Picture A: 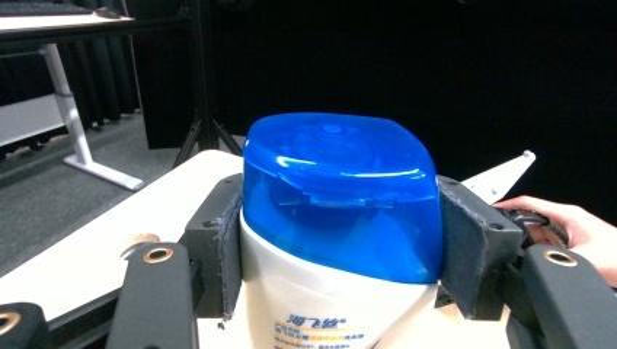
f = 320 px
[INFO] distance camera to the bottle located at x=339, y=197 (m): 0.07
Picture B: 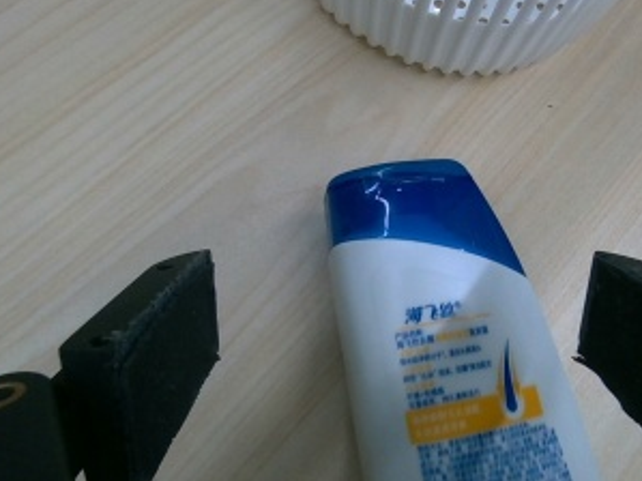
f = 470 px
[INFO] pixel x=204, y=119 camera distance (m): 0.17
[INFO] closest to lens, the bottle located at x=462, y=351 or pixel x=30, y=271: bottle located at x=462, y=351
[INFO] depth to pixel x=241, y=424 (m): 0.14
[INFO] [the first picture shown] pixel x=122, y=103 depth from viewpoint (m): 2.09
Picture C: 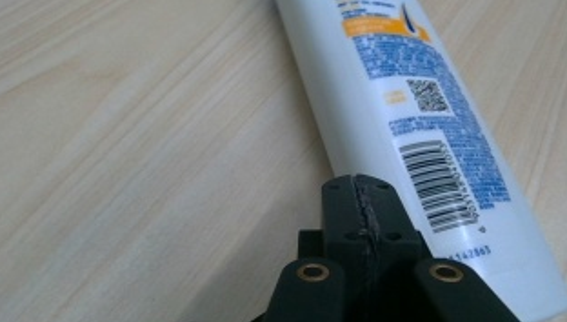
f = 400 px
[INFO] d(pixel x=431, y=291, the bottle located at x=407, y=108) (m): 0.07
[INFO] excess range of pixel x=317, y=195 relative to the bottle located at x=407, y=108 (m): 0.02
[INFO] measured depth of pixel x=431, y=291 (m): 0.06
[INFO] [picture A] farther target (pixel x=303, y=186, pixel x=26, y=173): pixel x=26, y=173
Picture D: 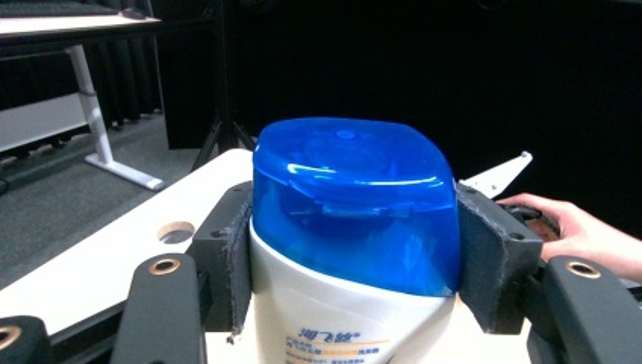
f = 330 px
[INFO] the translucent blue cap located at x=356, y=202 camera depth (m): 0.07
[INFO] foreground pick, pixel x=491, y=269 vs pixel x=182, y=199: pixel x=491, y=269
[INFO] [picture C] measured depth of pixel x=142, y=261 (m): 0.12
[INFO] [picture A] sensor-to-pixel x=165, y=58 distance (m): 1.32
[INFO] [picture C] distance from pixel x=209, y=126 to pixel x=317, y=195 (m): 0.05
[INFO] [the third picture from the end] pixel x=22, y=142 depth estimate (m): 0.17
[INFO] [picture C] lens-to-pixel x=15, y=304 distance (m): 0.12
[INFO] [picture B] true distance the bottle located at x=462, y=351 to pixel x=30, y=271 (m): 0.13
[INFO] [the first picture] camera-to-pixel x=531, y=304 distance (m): 0.06
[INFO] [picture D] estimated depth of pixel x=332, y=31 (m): 1.20
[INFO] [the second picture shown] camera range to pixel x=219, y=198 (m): 0.16
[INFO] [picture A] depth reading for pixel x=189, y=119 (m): 1.49
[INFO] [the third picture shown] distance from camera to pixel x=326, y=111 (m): 0.13
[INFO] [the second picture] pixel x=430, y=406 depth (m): 0.10
